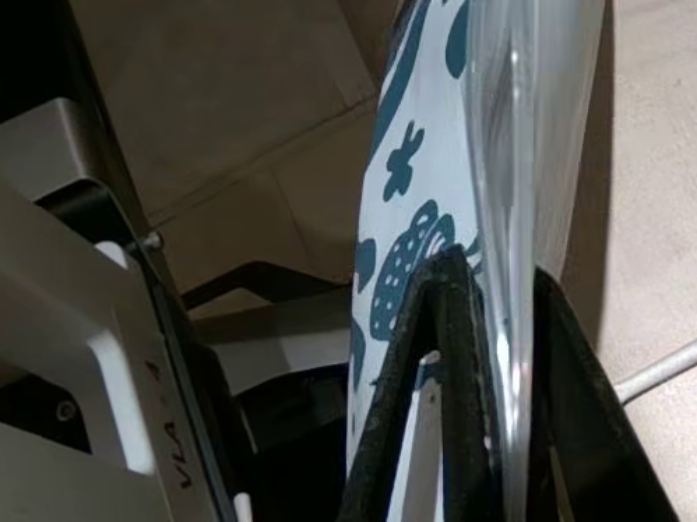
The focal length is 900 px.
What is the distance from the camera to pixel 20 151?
0.462 metres

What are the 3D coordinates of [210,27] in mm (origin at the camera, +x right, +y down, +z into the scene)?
(-198, -338, 1343)

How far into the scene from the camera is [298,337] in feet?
2.701

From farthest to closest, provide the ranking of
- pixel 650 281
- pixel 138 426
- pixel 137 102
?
pixel 137 102 > pixel 138 426 > pixel 650 281

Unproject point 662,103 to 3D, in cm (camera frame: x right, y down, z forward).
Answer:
(9.5, -4.8, 27.2)

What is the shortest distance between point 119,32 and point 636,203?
1.258 meters

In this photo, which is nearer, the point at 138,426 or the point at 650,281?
the point at 650,281

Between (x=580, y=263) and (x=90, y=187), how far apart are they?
27.1cm

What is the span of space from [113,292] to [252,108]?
90.0 centimetres

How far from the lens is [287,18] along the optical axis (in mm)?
1302

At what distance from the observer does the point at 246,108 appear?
4.171ft

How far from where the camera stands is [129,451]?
354mm

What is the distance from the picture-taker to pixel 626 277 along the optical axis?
25.7cm

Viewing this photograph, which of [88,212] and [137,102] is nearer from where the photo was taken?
[88,212]

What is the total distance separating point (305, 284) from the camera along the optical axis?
0.883 meters

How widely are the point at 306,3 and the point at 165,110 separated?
0.822 feet

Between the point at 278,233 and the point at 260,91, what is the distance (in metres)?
0.220

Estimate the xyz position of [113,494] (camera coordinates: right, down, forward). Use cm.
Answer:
(-7.9, 7.9, 30.8)

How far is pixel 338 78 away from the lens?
4.066 ft

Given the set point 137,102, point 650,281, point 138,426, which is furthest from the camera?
point 137,102

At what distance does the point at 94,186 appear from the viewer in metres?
0.451

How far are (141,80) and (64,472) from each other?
1139 mm
